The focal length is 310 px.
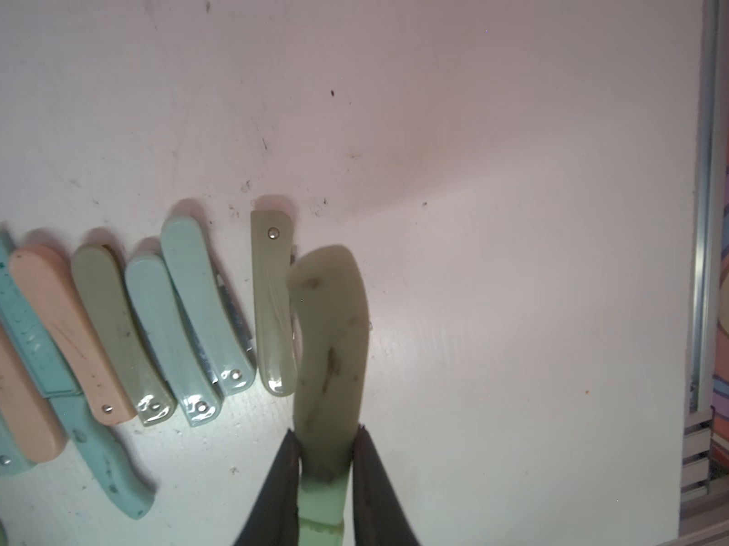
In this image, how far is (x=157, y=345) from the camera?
15.5 centimetres

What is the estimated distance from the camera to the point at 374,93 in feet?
0.52

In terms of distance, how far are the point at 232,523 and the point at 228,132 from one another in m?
0.23

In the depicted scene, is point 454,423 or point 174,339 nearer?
point 174,339

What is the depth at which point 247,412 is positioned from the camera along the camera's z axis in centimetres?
18.3

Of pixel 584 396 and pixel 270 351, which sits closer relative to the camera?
pixel 270 351

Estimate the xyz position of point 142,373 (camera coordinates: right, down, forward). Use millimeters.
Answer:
(-122, 52, 156)

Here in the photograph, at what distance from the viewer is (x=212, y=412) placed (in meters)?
0.17

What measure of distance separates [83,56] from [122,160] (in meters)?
0.04

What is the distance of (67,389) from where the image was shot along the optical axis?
0.498 ft

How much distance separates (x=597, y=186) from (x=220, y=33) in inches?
8.57

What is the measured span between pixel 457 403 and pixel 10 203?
27.3cm

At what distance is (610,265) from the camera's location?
20.8 cm

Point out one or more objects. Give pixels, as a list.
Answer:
- pale green fruit knife [328,331]

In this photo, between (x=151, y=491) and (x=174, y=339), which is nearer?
(x=174, y=339)

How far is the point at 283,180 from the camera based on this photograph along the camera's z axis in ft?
0.51

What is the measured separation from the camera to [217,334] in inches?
6.36

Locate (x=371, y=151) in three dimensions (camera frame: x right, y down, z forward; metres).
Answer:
(0.002, -0.060, 0.163)
